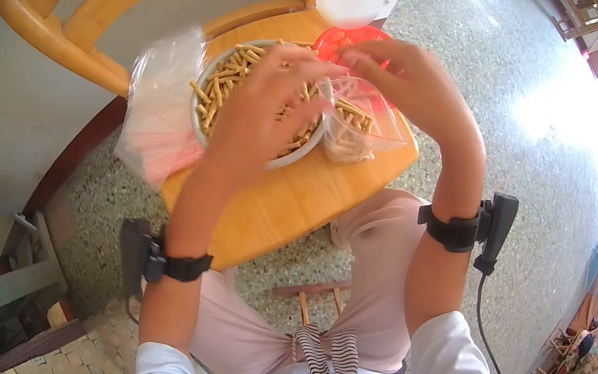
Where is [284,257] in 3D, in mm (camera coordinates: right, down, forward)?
(-50, 235, 783)

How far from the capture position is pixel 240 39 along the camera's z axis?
36.2cm

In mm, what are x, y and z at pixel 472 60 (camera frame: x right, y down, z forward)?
(840, -633, 827)

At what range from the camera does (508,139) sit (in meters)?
0.834

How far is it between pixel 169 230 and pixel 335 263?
0.675m

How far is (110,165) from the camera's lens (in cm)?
73.3

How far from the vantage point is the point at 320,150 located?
35.9 centimetres

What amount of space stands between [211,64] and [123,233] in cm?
25.6

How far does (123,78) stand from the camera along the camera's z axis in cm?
29.5

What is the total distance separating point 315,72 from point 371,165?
0.230 meters

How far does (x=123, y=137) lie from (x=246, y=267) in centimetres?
59.3

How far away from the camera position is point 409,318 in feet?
0.815

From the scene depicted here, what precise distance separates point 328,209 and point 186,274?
229mm

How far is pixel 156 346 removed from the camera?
0.180 m

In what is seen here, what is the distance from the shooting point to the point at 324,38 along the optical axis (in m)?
0.325

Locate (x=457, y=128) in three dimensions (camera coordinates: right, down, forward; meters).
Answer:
(0.123, -0.047, 0.154)

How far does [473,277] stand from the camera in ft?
2.694
